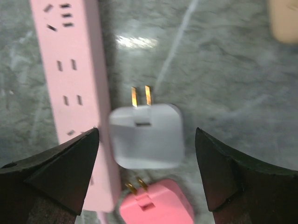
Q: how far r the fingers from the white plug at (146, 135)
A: 0.7 cm
